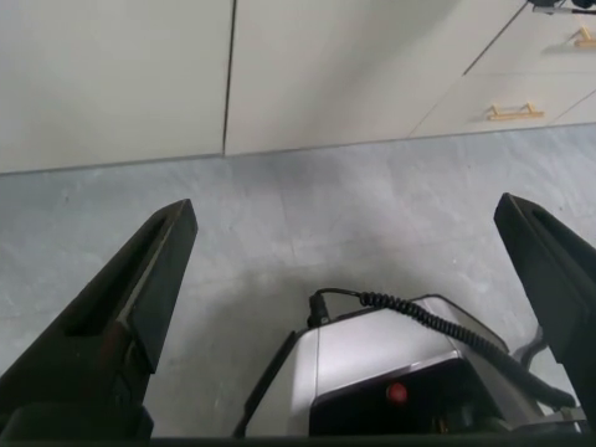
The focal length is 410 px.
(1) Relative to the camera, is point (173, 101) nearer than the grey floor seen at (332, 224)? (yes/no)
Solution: yes
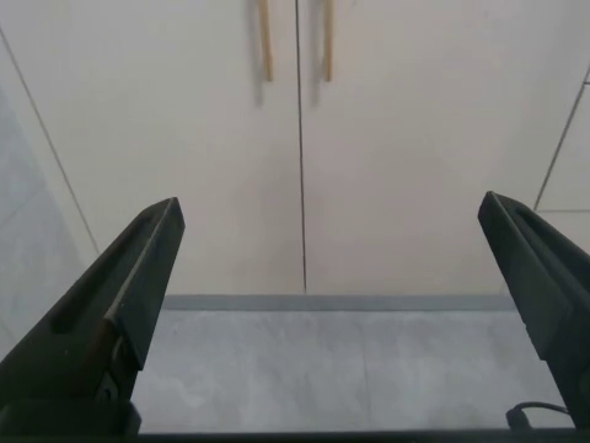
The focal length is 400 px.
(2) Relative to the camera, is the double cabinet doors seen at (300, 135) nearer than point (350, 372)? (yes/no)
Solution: yes
